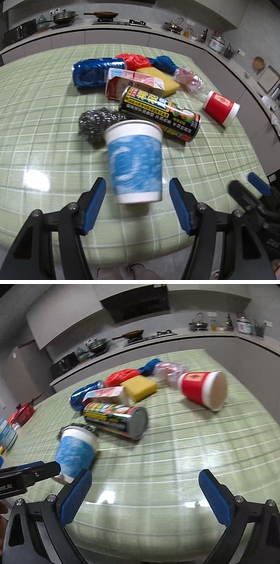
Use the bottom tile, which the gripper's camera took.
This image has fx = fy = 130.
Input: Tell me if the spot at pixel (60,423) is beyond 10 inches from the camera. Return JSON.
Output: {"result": true}
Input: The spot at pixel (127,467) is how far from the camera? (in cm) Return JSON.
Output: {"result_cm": 18.7}
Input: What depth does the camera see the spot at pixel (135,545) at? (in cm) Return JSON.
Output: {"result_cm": 10.4}
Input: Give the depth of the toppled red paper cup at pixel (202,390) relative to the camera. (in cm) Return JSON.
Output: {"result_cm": 19.7}
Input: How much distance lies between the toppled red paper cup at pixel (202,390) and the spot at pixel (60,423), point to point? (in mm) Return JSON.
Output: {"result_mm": 404}
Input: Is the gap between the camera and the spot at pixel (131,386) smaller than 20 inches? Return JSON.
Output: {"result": true}
